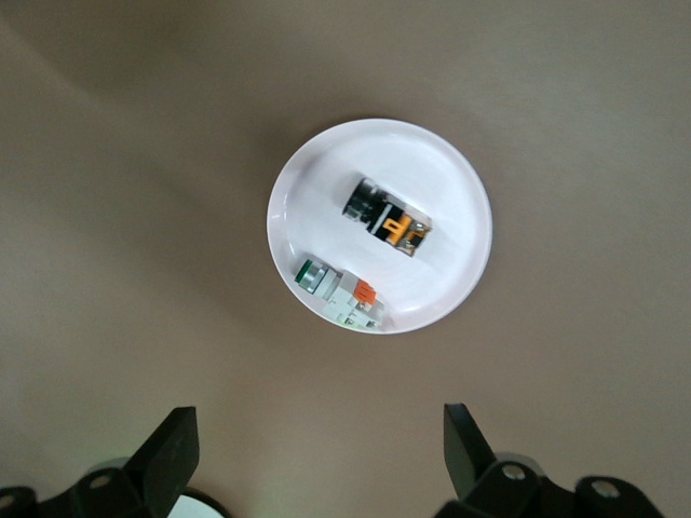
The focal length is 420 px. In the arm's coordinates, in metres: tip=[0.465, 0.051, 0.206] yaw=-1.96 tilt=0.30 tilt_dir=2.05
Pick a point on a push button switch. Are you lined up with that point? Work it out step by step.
Push button switch: at (340, 294)
Spot straight below the gripper: (380, 247)
Offset right in the picture ~ -0.031 m
Offset up in the picture ~ -0.034 m
Picture right, in the arm's axes = (cos(yaw), sin(yaw)) = (cos(-1.96), sin(-1.96)) = (-0.379, -0.925)
Picture up, in the arm's axes = (-sin(yaw), cos(yaw)) = (0.925, -0.379)
Move = offset right * picture right + offset up * picture up = -0.031 * (-0.379, -0.925) + (-0.034) * (0.925, -0.379) = (-0.020, 0.042) m
Target = tip + move = (0.465, 0.051) + (-0.020, 0.042) = (0.445, 0.093) m
Length of the move = sqrt((-0.020)**2 + 0.042**2) = 0.047 m
Lined up (within 0.02 m)? 0.047 >= 0.02, so no
